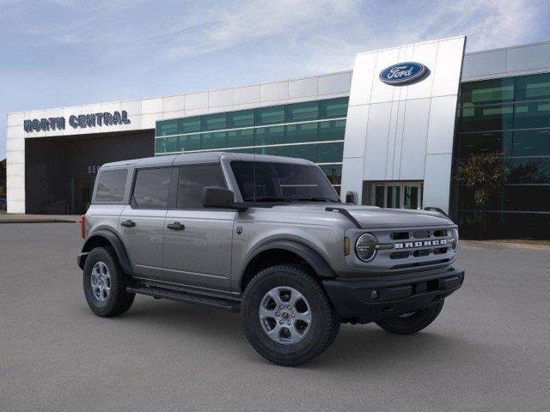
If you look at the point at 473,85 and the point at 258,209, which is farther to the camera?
the point at 473,85

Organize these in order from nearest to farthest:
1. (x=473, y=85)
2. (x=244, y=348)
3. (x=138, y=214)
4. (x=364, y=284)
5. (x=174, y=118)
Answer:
1. (x=364, y=284)
2. (x=244, y=348)
3. (x=138, y=214)
4. (x=473, y=85)
5. (x=174, y=118)

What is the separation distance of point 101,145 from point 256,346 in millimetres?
45819

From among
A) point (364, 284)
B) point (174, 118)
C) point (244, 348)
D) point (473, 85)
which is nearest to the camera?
point (364, 284)

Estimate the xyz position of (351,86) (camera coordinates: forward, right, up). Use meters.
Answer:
(27.12, 3.79, 5.97)

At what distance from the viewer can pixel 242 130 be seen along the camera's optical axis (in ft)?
110

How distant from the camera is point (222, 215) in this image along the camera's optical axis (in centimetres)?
546

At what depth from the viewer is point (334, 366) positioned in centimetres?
476

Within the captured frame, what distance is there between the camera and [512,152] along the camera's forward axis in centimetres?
2423

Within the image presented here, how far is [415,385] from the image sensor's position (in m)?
4.28

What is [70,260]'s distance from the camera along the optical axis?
12805 millimetres

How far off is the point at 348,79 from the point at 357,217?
2563 centimetres

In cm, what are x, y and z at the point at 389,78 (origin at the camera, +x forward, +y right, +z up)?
(2456, 517, 575)

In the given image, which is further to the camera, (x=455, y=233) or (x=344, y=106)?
(x=344, y=106)

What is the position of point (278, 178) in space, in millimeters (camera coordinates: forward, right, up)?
(5945, 33, 305)

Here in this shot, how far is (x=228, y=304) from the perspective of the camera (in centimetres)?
531

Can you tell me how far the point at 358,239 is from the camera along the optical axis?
14.8ft

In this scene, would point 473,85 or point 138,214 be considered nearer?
point 138,214

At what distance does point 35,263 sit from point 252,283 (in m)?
8.75

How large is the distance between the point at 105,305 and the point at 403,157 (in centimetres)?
1945

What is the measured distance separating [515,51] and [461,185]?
20.8 feet

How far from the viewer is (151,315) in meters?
6.82

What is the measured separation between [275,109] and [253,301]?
91.6ft
